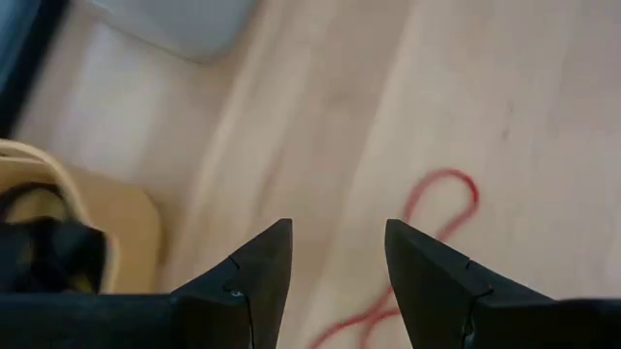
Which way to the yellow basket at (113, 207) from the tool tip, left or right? left
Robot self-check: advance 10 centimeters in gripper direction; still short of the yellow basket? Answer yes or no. no
